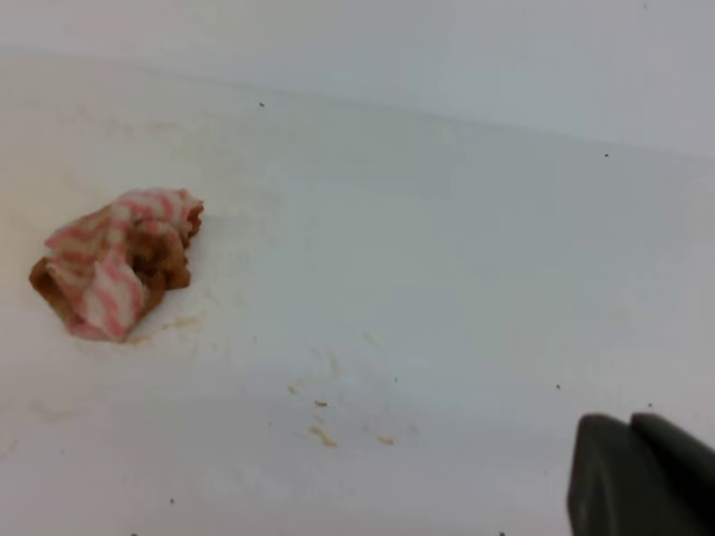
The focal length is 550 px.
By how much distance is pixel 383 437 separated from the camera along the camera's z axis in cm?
30.1

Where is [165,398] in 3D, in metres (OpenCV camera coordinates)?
(-0.102, 0.075, 0.298)

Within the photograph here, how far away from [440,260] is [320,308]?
0.372 feet

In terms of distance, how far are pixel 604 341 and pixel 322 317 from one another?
0.662 feet

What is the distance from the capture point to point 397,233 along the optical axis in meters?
0.45

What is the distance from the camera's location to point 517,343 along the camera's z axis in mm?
380

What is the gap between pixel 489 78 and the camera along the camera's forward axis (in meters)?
0.53

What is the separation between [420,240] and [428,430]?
179 millimetres

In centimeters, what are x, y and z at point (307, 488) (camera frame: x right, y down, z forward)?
(-2.3, 11.2, 26.9)

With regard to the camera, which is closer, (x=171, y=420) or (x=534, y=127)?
(x=171, y=420)

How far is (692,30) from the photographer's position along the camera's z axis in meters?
0.50

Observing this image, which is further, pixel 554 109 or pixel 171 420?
pixel 554 109

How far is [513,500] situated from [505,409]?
0.06 m

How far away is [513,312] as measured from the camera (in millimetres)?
406

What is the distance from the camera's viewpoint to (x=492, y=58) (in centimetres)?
52.2

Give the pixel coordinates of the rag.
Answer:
[111, 261]

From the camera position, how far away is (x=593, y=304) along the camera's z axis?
1.397 feet
